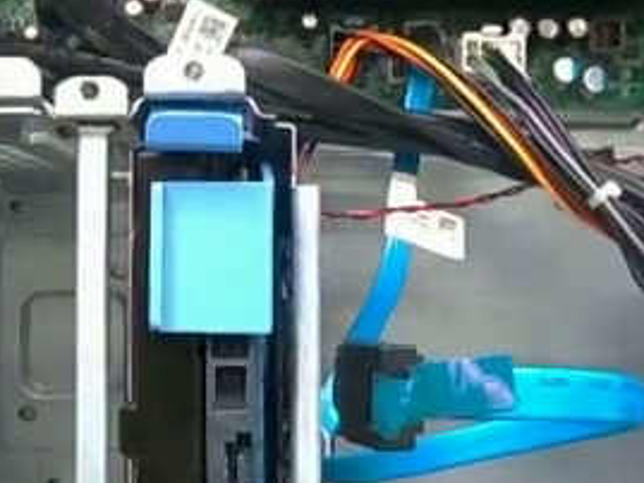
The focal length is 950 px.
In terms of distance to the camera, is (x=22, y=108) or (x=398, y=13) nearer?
(x=22, y=108)

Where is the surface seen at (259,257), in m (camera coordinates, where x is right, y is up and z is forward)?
(-0.011, -0.003, 0.163)

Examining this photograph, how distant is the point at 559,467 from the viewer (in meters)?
0.332

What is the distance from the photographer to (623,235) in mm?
254

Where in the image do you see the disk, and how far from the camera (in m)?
(211, 247), 0.162 m

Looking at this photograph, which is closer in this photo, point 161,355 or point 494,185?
point 161,355

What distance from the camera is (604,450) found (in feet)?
1.092

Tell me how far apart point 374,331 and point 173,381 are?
0.098 meters

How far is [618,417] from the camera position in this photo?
0.195 metres

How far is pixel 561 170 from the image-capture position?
256 millimetres

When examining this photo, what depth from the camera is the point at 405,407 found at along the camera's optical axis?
0.686 feet

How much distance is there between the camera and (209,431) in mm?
167

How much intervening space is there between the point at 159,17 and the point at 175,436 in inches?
6.80

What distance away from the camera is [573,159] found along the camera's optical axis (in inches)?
10.09

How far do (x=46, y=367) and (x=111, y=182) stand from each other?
0.531 feet

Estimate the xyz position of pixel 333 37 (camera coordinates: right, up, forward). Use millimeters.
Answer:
(3, 61, 284)

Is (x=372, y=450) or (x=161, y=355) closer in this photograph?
(x=161, y=355)

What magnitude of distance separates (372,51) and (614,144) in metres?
0.096

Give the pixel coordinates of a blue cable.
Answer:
(518, 407)
